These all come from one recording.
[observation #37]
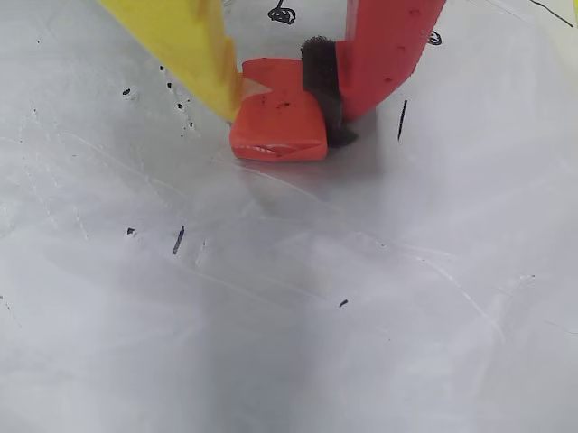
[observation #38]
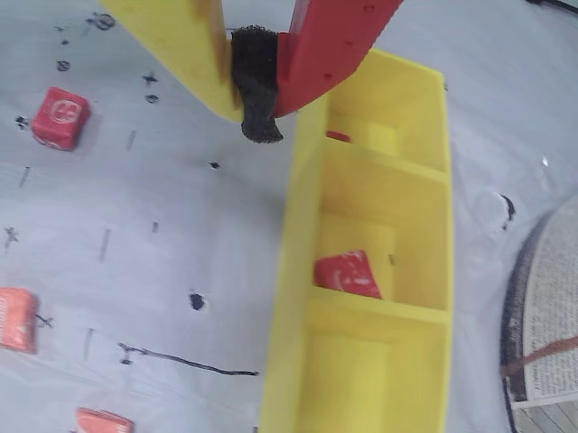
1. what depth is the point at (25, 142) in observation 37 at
approximately 4.1 inches
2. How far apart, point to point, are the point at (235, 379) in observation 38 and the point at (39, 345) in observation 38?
approximately 5.8 inches
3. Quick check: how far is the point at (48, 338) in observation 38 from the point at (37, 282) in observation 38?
approximately 1.7 inches
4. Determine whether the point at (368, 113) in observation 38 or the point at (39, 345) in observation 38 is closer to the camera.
the point at (39, 345) in observation 38
